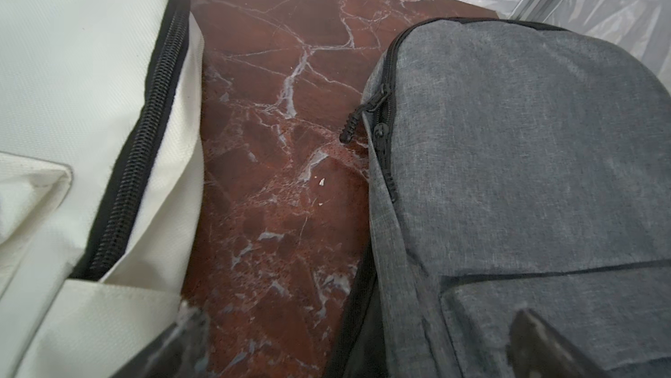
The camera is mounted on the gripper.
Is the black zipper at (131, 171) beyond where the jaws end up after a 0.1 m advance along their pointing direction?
no
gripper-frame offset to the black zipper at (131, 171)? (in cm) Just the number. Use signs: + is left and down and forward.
9.8, -2.0, 4.9
